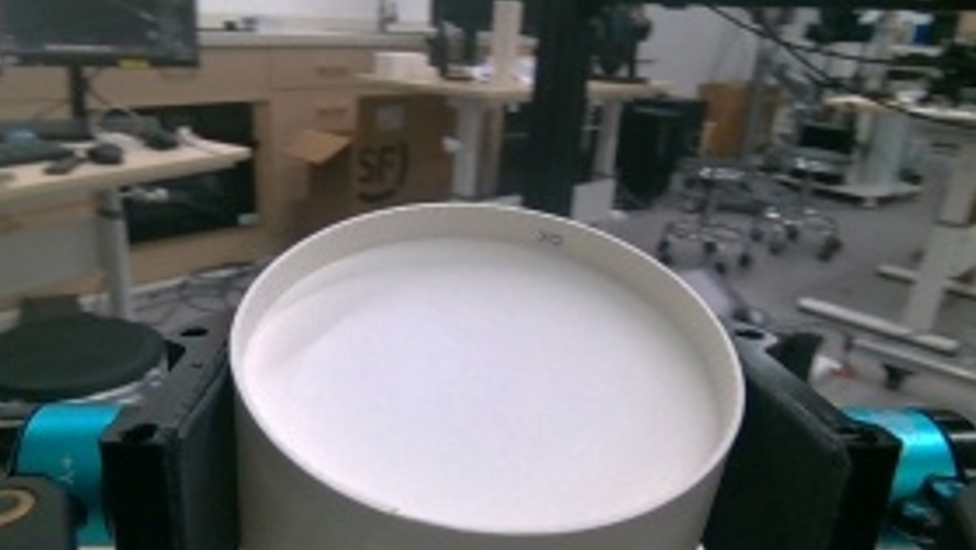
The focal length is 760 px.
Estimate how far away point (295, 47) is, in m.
2.75
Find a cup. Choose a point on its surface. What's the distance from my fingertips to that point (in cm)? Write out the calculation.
Where the fingertips would meet: at (465, 398), depth: about 11.2 cm
Cup: at (477, 499), depth: about 7.2 cm
Forward = object depth - fingertip depth = 7.2 - 11.2 = -4.0 cm
Right of the fingertips: about -0.3 cm
Down from the fingertips: about 0.7 cm
Distance = sqrt(forward^2 + right^2 + down^2) = sqrt((-4.0)^2 + (-0.3)^2 + 0.7^2) = 4.1 cm
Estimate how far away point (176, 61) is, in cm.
180.9
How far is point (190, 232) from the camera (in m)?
2.75
